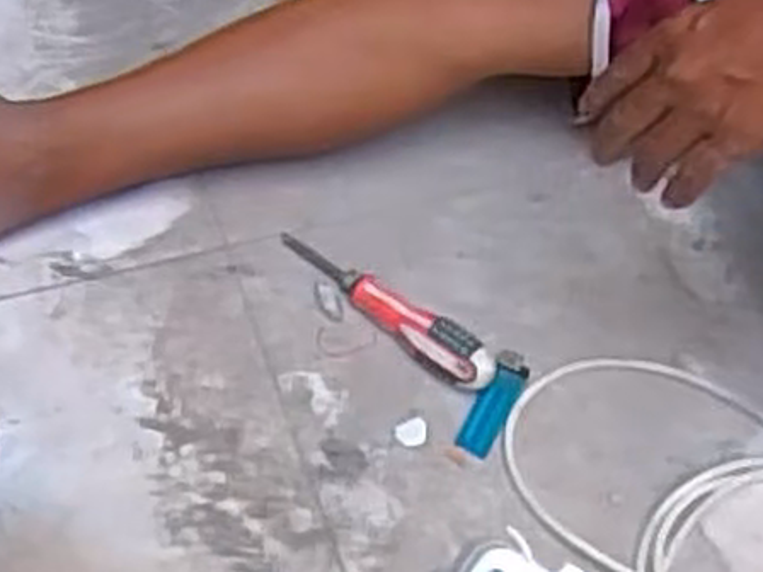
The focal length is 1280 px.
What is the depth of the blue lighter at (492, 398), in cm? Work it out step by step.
Opposite edges: (519, 355), (467, 454)
True size across the view ≈ 7.4 cm
Size in pixels = √((519 - 467)² + (454 - 355)²) = 112 px
Distance = focal length · true size / size in pixels = 1280 · 7.4 / 112 = 84.6 cm
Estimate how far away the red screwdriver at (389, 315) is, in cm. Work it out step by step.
Opposite edges: (284, 233), (475, 391)
True size across the view ≈ 17.1 cm
Size in pixels = √((475 - 284)² + (391 - 233)²) = 248 px
Distance = focal length · true size / size in pixels = 1280 · 17.1 / 248 = 88.3 cm
